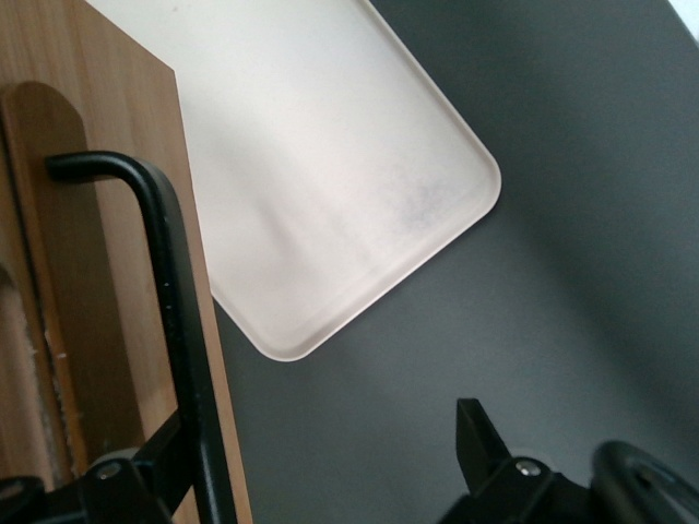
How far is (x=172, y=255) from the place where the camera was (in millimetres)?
117

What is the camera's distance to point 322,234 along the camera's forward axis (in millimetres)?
380

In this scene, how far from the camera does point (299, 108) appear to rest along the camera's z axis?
0.37 m

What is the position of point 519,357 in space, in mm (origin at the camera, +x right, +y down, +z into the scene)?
(150, 87, 383)

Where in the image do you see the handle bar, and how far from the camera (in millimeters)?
(179, 328), 117 millimeters

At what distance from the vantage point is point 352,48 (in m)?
0.36

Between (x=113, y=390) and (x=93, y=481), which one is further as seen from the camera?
(x=113, y=390)

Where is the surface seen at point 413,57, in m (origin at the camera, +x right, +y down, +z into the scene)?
(0.050, -0.176, 0.358)

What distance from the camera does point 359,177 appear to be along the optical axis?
37.3 centimetres

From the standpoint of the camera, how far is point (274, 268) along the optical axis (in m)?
0.39

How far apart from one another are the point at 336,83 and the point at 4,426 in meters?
0.33

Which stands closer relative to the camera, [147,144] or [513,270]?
[147,144]

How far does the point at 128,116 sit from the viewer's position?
0.17 metres

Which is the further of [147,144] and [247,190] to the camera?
[247,190]

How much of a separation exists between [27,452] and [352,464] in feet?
1.11

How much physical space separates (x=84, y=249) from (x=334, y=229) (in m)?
0.26

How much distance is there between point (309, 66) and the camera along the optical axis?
36.4 cm

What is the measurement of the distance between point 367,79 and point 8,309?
321 millimetres
